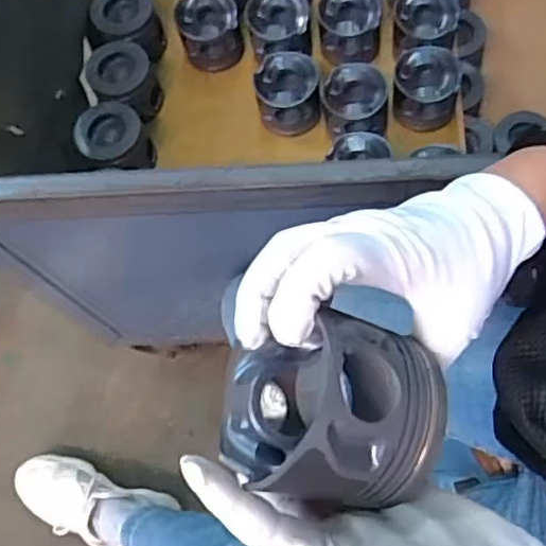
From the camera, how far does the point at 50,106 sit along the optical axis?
0.884m

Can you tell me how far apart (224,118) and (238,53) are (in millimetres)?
96

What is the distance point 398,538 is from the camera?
27.8cm

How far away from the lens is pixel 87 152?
2.918 feet

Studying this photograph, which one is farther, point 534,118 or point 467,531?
point 534,118

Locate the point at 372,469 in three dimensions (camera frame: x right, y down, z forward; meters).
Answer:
(0.043, 0.085, 0.279)

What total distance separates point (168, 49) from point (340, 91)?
0.898 feet

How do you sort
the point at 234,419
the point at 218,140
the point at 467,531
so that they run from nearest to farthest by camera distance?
the point at 467,531, the point at 234,419, the point at 218,140

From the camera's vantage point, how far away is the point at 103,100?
0.904 m

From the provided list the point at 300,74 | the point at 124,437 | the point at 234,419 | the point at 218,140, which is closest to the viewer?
the point at 234,419

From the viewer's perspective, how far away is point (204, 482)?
27.4cm

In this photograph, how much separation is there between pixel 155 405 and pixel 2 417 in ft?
0.890

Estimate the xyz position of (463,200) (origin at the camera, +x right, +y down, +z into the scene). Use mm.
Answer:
(100, -38, 337)

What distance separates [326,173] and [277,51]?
49.9 centimetres

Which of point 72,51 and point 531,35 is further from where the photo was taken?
point 531,35

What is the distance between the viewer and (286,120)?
0.897m

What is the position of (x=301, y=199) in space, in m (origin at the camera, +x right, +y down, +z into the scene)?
(0.023, -0.056, 0.507)

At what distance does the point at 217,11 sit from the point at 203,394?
621 mm

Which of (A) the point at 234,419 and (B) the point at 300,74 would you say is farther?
(B) the point at 300,74

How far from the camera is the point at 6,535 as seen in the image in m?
1.089

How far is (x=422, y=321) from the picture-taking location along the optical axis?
0.321 m

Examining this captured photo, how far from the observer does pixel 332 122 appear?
88.5 centimetres

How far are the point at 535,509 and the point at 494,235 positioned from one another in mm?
267
